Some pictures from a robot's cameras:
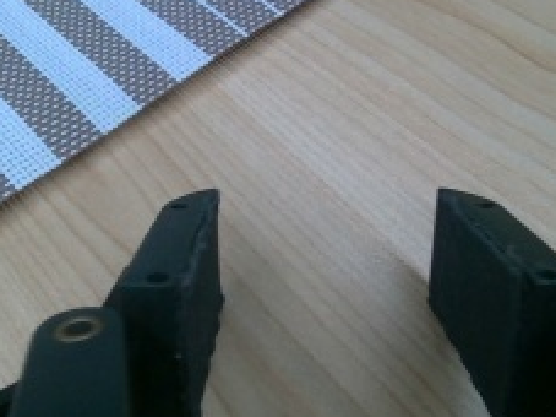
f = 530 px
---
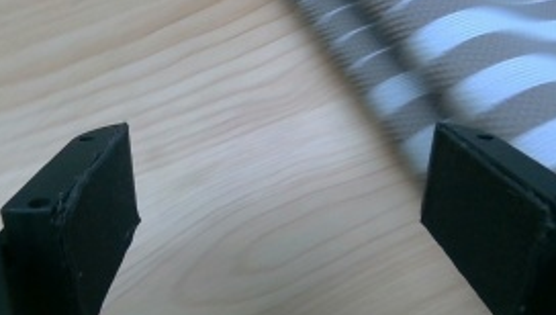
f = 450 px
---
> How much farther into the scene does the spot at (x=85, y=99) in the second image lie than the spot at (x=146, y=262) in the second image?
Around 3.2 centimeters.
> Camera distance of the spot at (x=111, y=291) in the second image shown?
Around 14.0 centimeters.
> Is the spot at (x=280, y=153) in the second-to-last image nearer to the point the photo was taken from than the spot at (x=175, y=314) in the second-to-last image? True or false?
False.
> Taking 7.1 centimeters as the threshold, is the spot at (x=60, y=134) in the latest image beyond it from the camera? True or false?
True.
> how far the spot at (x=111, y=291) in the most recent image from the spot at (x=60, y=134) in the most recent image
Around 6.8 centimeters.
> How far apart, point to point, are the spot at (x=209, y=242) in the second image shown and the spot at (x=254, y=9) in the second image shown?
Around 11.2 centimeters.
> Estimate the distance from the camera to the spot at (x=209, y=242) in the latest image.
Around 14.9 centimeters.
